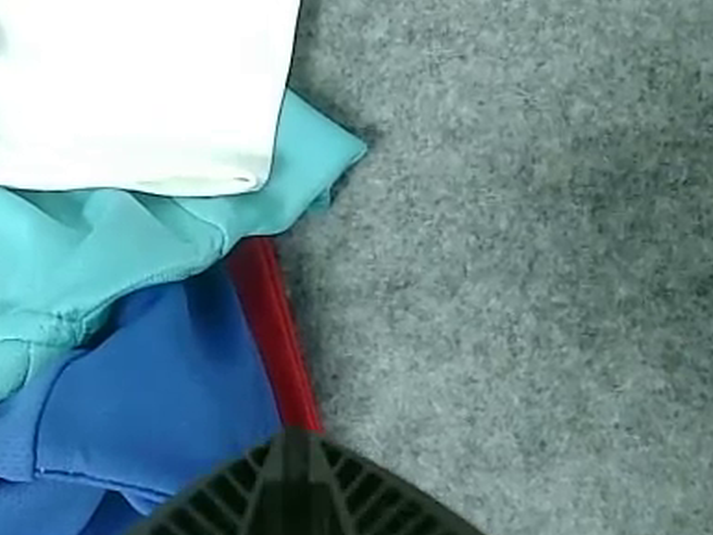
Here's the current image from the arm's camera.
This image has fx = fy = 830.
Input: Where along the depth axis is the red shirt near (271, 332), counting from the camera?
Options: 26 cm | 56 cm | 12 cm | 121 cm
Output: 26 cm
Input: Judging from the image, how far is the teal shirt near (73, 263) from the red shirt near (271, 332)?
Options: 7 cm | 64 cm | 14 cm | 30 cm
Output: 7 cm
Input: distance from camera to the teal shirt near (73, 263)?
Options: 44 cm | 22 cm
Output: 22 cm
Input: Hey, which is nearer the camera, the white shirt near (121, 34) or the blue shirt near (47, 506)?
Options: the white shirt | the blue shirt
Output: the blue shirt
Input: Depth of pixel (493, 217) from the viewer?
Options: 26 cm | 38 cm
Output: 26 cm
Input: Let me check the distance from the white shirt near (121, 34) to pixel (413, 421).
Options: 15 cm | 24 cm
Output: 15 cm
